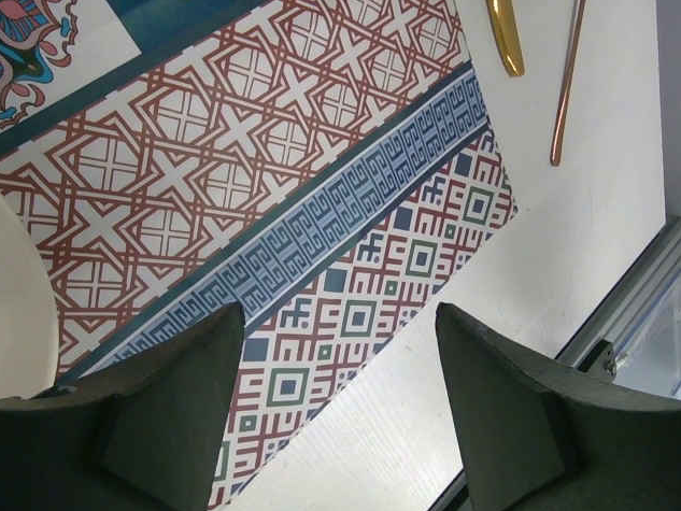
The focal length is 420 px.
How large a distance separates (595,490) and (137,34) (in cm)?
20.7

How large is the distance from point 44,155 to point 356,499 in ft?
0.995

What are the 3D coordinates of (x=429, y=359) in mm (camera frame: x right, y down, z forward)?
(70, 81, 327)

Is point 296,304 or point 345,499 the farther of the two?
point 345,499

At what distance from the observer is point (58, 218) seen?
0.569ft

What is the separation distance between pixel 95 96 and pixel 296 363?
0.171m

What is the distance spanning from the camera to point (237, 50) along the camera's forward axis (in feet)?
0.638

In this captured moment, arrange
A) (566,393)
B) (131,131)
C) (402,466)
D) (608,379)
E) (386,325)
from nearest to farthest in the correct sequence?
(566,393) → (131,131) → (386,325) → (402,466) → (608,379)

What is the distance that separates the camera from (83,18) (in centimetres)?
16.3

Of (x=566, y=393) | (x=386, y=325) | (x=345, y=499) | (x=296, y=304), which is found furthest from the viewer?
(x=345, y=499)

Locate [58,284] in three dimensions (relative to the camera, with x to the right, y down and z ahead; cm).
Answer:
(-12.0, 1.2, 17.9)

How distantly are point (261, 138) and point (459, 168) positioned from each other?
147 millimetres

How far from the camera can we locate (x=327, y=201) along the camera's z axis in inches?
9.52

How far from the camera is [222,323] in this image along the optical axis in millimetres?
124

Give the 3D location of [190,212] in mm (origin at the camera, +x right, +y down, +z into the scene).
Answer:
(-71, -21, 202)

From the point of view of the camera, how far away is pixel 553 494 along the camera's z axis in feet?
0.227

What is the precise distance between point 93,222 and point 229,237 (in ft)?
0.200

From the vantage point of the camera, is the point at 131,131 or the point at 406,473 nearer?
the point at 131,131

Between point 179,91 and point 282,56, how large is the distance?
5.3cm

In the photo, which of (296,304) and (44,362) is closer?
(44,362)

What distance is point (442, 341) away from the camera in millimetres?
142

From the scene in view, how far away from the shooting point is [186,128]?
191mm

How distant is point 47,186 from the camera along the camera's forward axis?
6.62 inches
